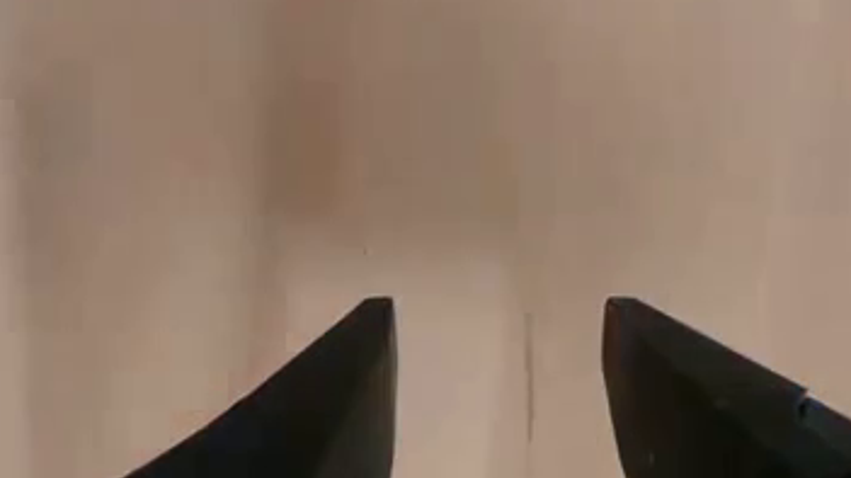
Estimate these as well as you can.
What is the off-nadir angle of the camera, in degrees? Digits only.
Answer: 18
